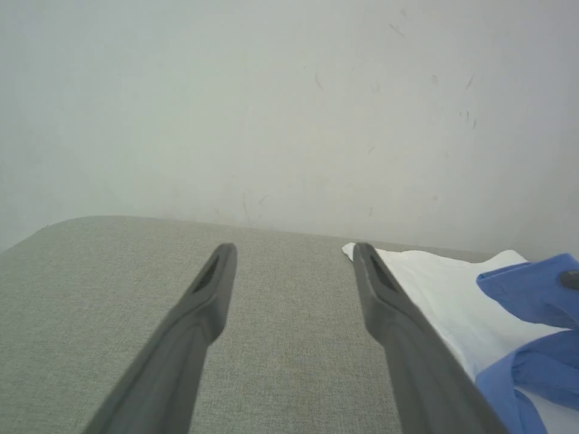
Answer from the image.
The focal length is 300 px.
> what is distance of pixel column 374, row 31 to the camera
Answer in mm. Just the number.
475
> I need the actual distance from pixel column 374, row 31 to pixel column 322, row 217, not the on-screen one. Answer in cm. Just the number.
35.8
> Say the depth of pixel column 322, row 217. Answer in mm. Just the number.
636
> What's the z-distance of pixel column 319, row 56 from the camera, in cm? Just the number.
49.8
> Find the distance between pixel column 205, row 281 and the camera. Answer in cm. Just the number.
8.5
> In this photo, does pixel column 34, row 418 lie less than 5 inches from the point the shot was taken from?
No
